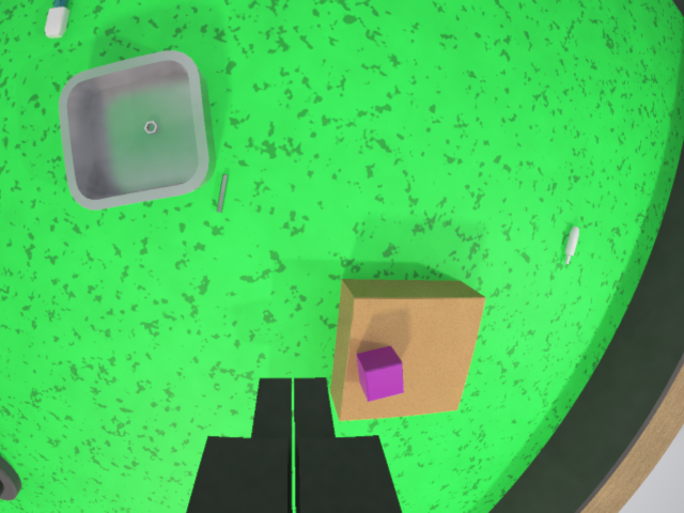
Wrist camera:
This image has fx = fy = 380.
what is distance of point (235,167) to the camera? Approximately 28.7 centimeters.
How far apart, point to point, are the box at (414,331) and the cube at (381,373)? ~4.9 centimeters
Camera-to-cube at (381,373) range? I'd say 27.0 centimeters.
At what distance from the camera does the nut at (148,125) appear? Close to 25.7 centimeters.
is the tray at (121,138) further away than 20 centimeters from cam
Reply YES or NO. YES
